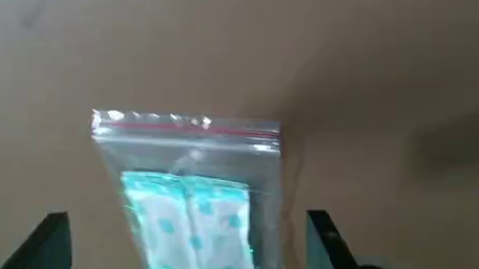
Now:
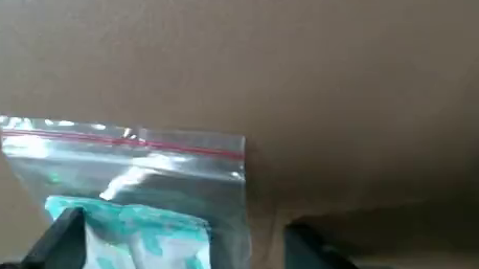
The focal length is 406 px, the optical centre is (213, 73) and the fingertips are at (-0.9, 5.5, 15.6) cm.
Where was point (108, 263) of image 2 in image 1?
[167, 223]
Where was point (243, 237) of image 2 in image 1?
[275, 197]
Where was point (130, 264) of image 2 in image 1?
[185, 223]
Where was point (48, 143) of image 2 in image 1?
[128, 132]
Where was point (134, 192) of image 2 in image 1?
[193, 166]
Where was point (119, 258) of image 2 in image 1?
[177, 218]
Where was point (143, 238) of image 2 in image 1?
[198, 201]
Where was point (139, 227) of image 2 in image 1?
[196, 193]
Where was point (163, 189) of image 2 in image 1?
[216, 163]
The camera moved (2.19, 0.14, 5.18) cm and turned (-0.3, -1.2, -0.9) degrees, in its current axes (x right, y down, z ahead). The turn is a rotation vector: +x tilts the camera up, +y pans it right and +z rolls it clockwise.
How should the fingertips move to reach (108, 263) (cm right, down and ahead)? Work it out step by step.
Match in image 1: (167, 223)
Lens distortion: small
Corrected for the turn = (167, 223) rotated by (0.3, 1.2, 0.9) degrees = (173, 220)
Parallax in x = 173 - 108 = 65 px
Pixels from centre = 173 - 213 = -40 px
Depth = (focal length × move right - pixels from centre × move ahead) / parallax = (406 × 2.19 - (-40) × 5.18) / 65 = (889.14 - (-207.2)) / 65 = 1096.34 / 65 = 16.9 cm
Right of the camera = (x - centre x) × depth / focal length = (108 - 213) × 16.9 / 406 = -4.4 cm
Down from the camera = (y - centre y) × depth / focal length = (263 - 73) × 16.9 / 406 = 7.9 cm
From the fingertips = (right, down, depth) - fingertips = (-4.4, 7.9, 16.9) - (-0.9, 5.5, 15.6) = (-3.5, 2.4, 1.3) cm
Between the fingers? no
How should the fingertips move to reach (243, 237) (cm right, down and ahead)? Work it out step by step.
Match in image 1: (275, 197)
Lens distortion: small
Corrected for the turn = (275, 197) rotated by (0.3, 1.2, 0.9) degrees = (282, 196)
Parallax in y = 196 - 237 = -41 px
Pixels from centre = 196 - 73 = 123 px
Depth = (focal length × move down - pixels from centre × move ahead) / parallax = (406 × 0.14 - 123 × 5.18) / (-41) = (56.84 - 637.14) / (-41) = -580.3 / (-41) = 14.2 cm
Right of the camera = (x - centre x) × depth / focal length = (243 - 213) × 14.2 / 406 = 1.0 cm
Down from the camera = (y - centre y) × depth / focal length = (237 - 73) × 14.2 / 406 = 5.7 cm
From the fingertips = (right, down, depth) - fingertips = (1.0, 5.7, 14.2) - (-0.9, 5.5, 15.6) = (1.9, 0.2, -1.4) cm
Between the fingers? yes
